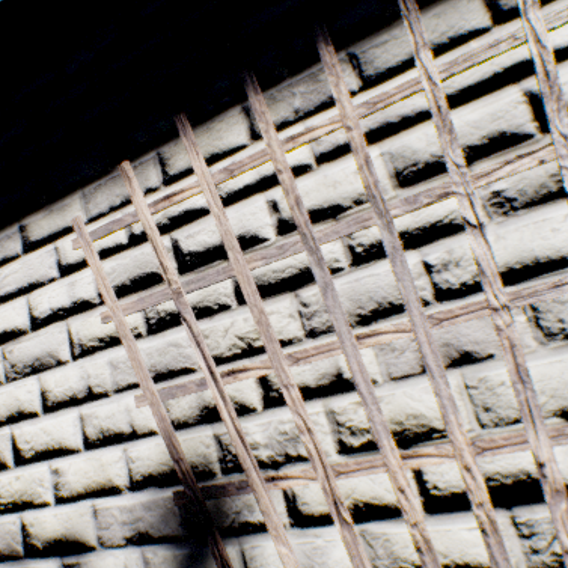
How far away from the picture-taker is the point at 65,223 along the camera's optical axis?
1289 millimetres

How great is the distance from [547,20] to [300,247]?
1.93 feet

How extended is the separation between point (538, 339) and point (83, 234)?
3.41 ft

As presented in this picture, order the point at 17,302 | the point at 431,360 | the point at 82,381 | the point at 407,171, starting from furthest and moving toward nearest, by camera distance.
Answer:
the point at 17,302
the point at 82,381
the point at 407,171
the point at 431,360

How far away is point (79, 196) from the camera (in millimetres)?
1286

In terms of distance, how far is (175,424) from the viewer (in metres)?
1.09

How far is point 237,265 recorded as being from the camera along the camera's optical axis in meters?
1.06

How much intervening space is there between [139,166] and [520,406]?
0.99 metres

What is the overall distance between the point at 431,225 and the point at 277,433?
1.69 ft

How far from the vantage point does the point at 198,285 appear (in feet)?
3.61

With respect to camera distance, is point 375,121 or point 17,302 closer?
point 375,121

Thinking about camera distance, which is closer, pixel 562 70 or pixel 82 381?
pixel 562 70

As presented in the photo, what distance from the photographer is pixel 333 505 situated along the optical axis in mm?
927

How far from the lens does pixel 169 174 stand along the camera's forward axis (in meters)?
1.19

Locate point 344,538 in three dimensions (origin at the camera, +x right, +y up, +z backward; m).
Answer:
(0.11, -0.47, -0.91)

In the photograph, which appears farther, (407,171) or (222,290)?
(222,290)

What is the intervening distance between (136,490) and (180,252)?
58 cm

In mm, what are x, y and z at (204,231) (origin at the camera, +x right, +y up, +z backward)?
(-196, 125, -1137)

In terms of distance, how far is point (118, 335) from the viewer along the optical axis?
1176 millimetres

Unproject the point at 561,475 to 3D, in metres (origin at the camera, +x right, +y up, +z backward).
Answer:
(0.44, -0.31, -0.85)

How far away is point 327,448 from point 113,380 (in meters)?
0.55

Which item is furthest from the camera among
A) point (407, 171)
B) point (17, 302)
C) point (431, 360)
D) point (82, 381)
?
point (17, 302)

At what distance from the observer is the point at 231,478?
3.37ft
